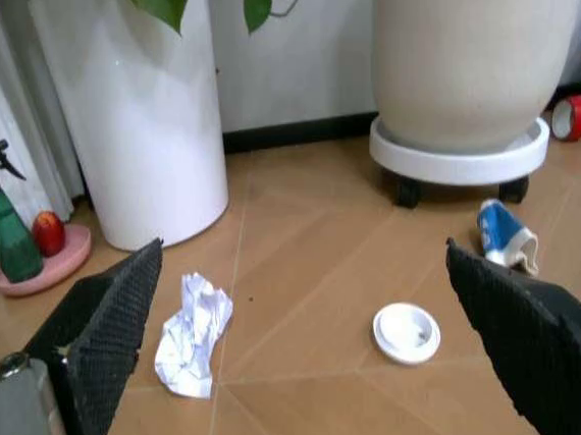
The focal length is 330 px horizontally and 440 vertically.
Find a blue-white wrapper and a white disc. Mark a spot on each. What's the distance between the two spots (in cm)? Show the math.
Blue-white wrapper: pixel (503, 235), depth: about 59.3 cm
White disc: pixel (407, 333), depth: about 49.9 cm
Difference across the image: about 24.4 cm
Depth difference = 59.3 - 49.9 = 9.4 cm
Distance = sqrt(difference across the image^2 + depth difference^2) = sqrt(24.4^2 + 9.4^2) = 26.1 cm
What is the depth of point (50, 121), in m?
0.925
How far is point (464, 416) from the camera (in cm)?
41.1
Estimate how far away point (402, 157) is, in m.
0.750
